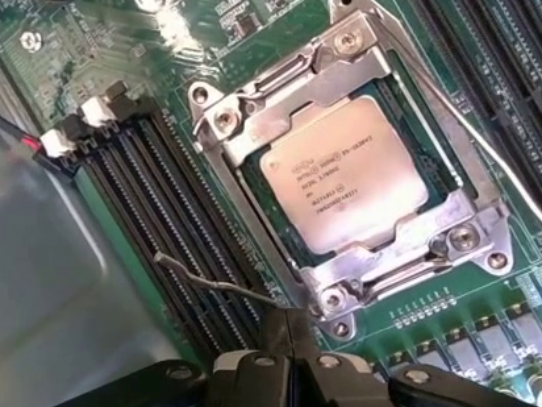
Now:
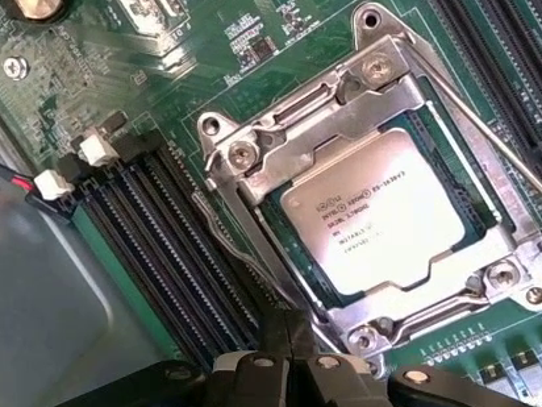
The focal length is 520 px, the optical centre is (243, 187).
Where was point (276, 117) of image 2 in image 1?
[257, 85]
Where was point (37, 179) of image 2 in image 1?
[43, 138]
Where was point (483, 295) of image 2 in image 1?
[446, 258]
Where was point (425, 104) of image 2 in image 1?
[391, 74]
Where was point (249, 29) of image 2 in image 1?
[236, 6]
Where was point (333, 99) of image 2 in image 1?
[308, 69]
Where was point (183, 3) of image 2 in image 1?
out of view
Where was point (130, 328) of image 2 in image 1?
[123, 283]
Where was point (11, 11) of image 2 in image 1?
out of view
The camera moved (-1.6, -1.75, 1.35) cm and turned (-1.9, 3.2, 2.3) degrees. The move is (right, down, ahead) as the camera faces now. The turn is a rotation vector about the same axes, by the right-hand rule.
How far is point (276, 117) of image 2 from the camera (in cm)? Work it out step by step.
Match in image 1: (257, 85)
Lens distortion: small
Corrected for the turn = (257, 85) rotated by (1.9, -3.2, -2.3) degrees = (223, 67)
Parallax in x = 223 − 276 = -53 px
Pixels from centre = 223 − 243 = -20 px
Depth = (focal length × move right − pixels from centre × move ahead) / parallax = (520 × (-1.6) − (-20) × 1.35) / (-53) = (-832 − (-27)) / (-53) = -805 / (-53) = 15.2 cm
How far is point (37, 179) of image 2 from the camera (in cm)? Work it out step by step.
Match in image 1: (43, 138)
Lens distortion: small
Corrected for the turn = (43, 138) rotated by (1.9, -3.2, -2.3) degrees = (6, 128)
Parallax in y = 128 − 179 = -51 px
Pixels from centre = 128 − 187 = -59 px
Depth = (focal length × move down − pixels from centre × move ahead) / parallax = (520 × (-1.75) − (-59) × 1.35) / (-51) = (-910 − (-79.65)) / (-51) = -830.35 / (-51) = 16.3 cm
